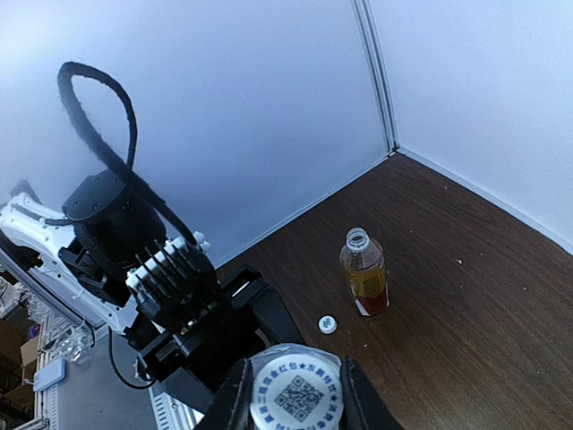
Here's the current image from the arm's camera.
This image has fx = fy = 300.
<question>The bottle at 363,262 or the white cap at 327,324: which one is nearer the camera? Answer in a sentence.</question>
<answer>Of the bottle at 363,262 and the white cap at 327,324, nearest the camera position is the bottle.</answer>
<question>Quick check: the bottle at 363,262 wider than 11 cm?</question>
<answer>No</answer>
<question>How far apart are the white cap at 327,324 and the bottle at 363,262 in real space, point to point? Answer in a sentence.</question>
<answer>The white cap at 327,324 and the bottle at 363,262 are 0.164 m apart.</answer>
